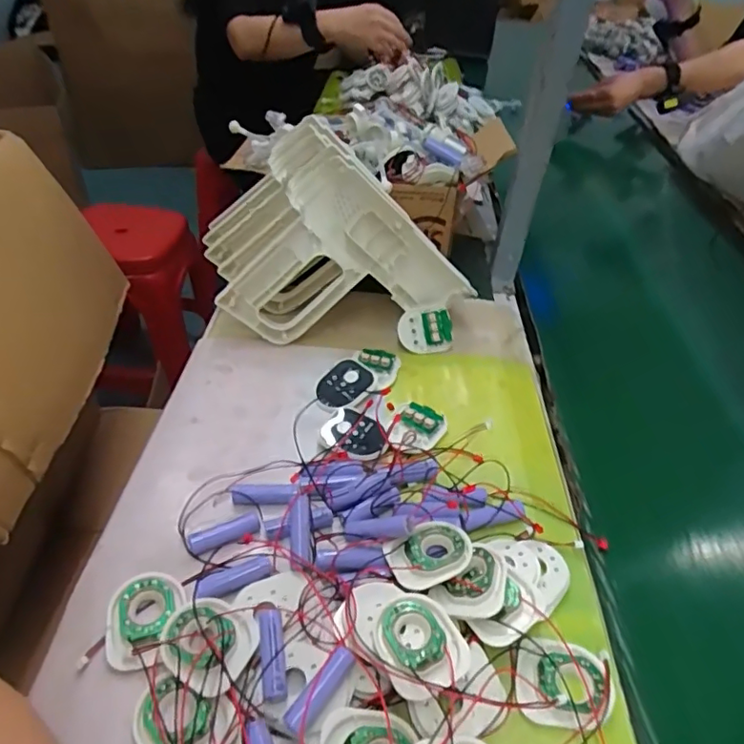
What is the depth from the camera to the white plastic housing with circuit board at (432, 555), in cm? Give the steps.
Edge pixels: (392, 573), (469, 537)
Real size parallel to the image plane ~ 5.7 cm
Apparent size = sqrt((469 - 392)**2 + (573 - 537)**2) = 85 px
Focal length ~ 560 px
Distance from the camera = focal length * real size / apparent size = 560 * 5.7 / 85 = 37.6 cm
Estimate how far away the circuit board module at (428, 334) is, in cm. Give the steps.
Edge pixels: (396, 330), (452, 330)
Real size parallel to the image plane ~ 5.8 cm
Apparent size = 452 - 396 = 56 px
Distance from the camera = focal length * real size / apparent size = 560 * 5.8 / 56 = 58.0 cm
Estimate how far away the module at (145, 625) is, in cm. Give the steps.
Edge pixels: (163, 573), (114, 670)
Real size parallel to the image plane ~ 6.8 cm
Apparent size = sqrt((163 - 114)**2 + (670 - 573)**2) = 109 px
Distance from the camera = focal length * real size / apparent size = 560 * 6.8 / 109 = 34.9 cm
